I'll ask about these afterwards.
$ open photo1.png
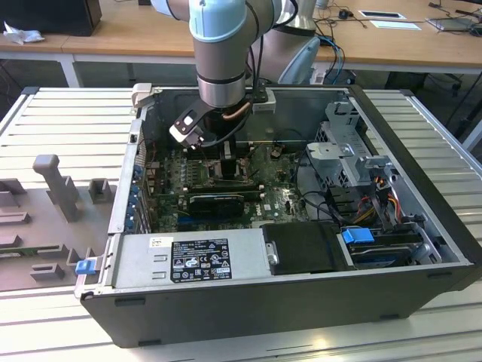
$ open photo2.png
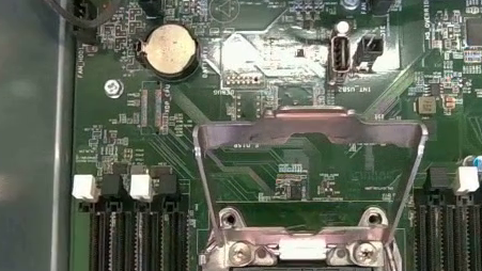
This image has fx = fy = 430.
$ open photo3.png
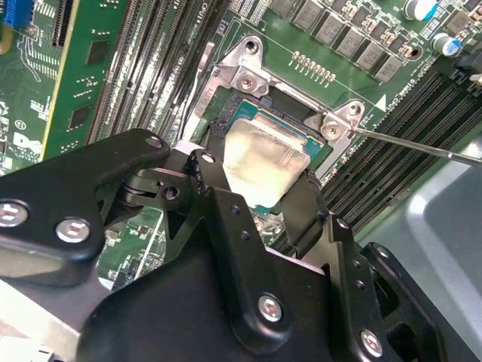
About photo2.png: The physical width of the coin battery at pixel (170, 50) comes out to two centimetres.
